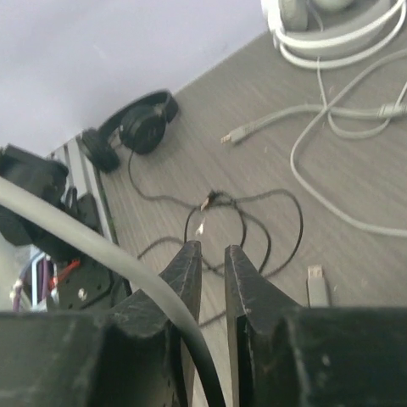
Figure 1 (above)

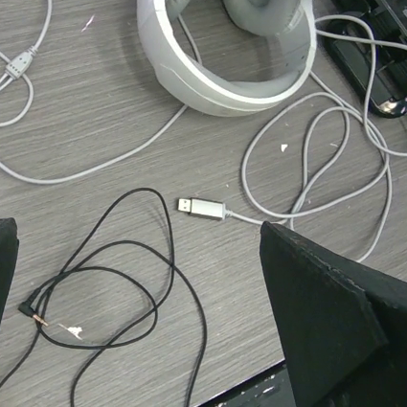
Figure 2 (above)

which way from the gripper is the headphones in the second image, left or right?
right
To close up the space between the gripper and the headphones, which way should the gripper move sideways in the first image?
left
